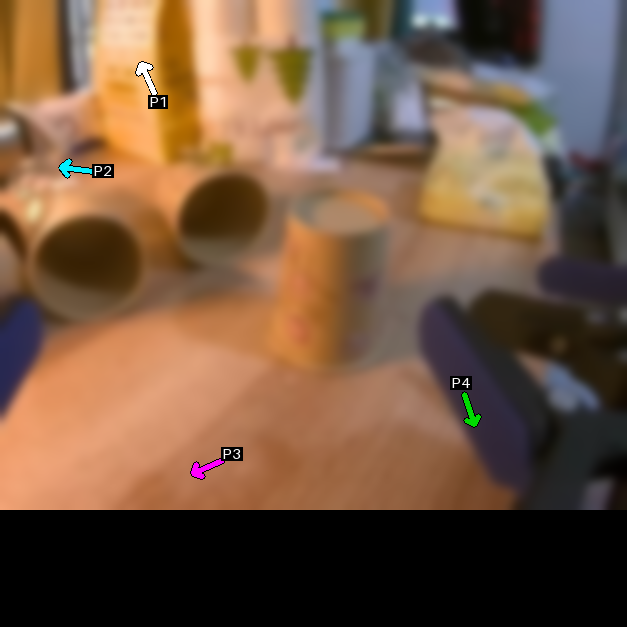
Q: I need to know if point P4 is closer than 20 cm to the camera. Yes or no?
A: yes
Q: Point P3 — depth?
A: 18.5 cm
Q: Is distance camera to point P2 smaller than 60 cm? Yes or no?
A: yes
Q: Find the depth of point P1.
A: 44.8 cm
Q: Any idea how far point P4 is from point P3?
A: 14.2 cm
